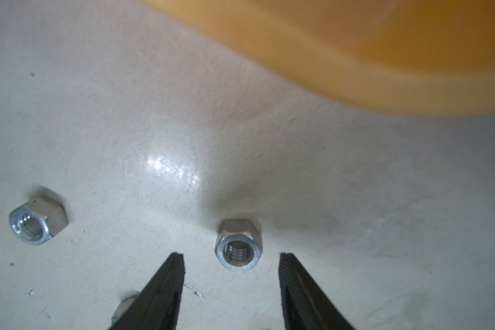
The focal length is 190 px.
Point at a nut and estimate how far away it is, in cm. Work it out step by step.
Pixel: (37, 220)
Edge pixels: (27, 202), (49, 239)
Apparent size = sqrt((49 - 27)^2 + (239 - 202)^2) = 43 px
Physical size: about 2.4 cm
Depth = focal length * physical size / apparent size = 190 * 2.4 / 43 = 10.6 cm
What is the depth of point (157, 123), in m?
0.103
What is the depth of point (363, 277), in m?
0.120
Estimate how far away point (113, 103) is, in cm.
10.1
